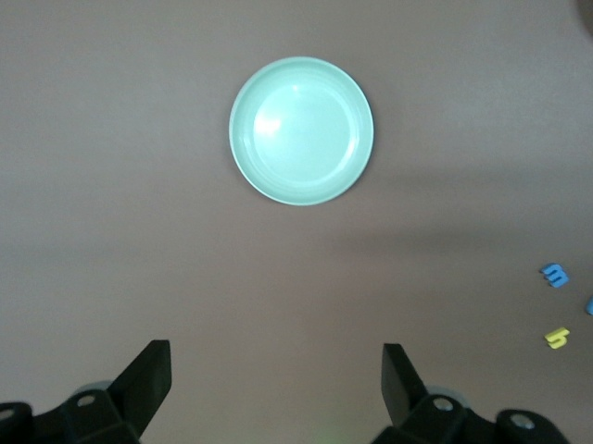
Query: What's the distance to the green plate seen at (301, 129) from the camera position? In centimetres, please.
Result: About 51.6cm from the camera.
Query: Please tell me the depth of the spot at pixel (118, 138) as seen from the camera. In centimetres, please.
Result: Close to 53.0cm.
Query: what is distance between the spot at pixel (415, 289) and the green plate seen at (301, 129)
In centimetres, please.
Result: The distance is about 30.7cm.
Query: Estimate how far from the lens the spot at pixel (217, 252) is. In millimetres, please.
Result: Maybe 567mm.
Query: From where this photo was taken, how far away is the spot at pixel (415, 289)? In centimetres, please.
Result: I'd say 57.2cm.
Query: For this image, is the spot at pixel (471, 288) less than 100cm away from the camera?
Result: yes
